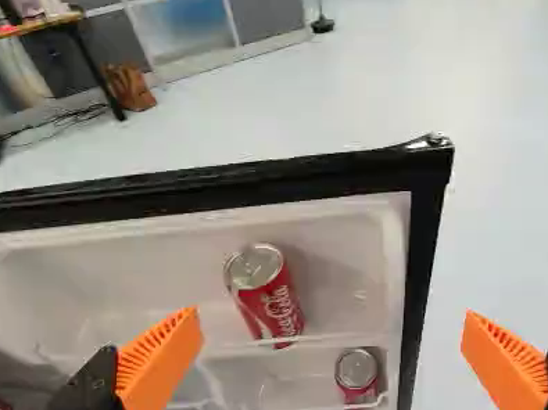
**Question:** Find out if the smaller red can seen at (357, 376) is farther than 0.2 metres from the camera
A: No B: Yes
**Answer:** B

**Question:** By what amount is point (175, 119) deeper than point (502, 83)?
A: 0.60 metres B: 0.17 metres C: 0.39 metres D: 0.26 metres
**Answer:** A

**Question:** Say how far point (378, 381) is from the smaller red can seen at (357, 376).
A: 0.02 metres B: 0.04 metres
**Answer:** B

